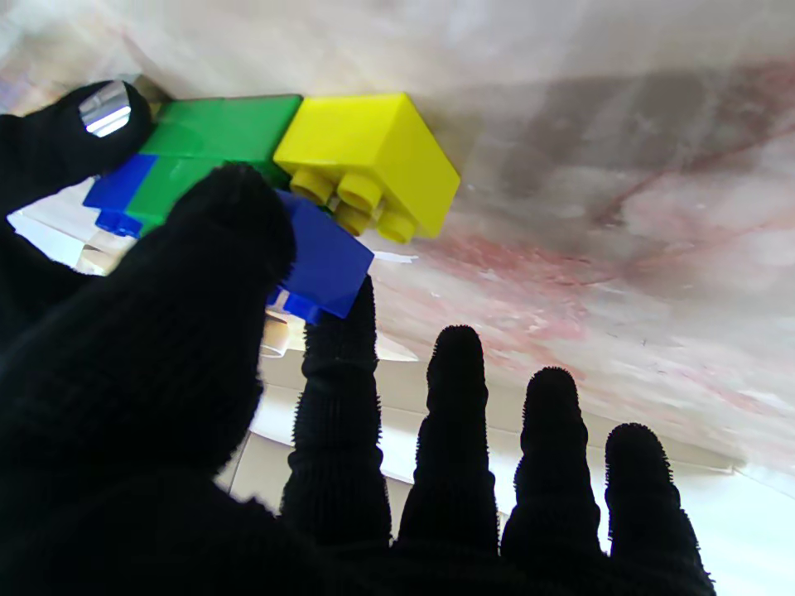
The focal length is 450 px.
Is the yellow brick at (358, 147) the wrong answer to 'which is more to the right in this image, the yellow brick at (358, 147) or the green brick at (210, 129)?' No.
If the yellow brick at (358, 147) tows the green brick at (210, 129) behind it, which way is the pair heading in the image, left or right? Right.
